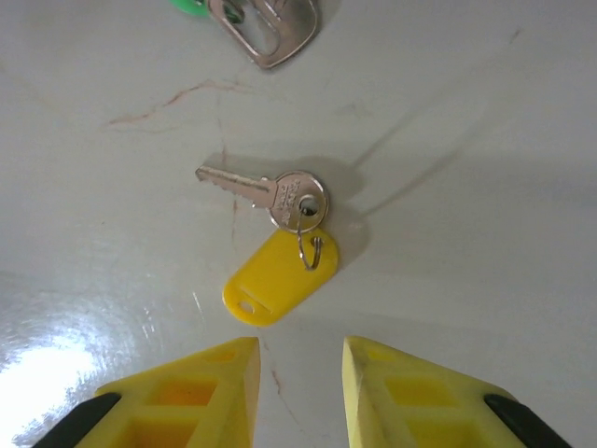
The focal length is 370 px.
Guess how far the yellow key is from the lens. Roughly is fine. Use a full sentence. As far as I can tell, the yellow key is 5 inches from the camera.
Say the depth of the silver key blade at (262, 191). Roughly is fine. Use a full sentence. The camera sees the silver key blade at (262, 191) at a depth of 4 inches.
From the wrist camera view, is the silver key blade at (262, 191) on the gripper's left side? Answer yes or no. Yes.
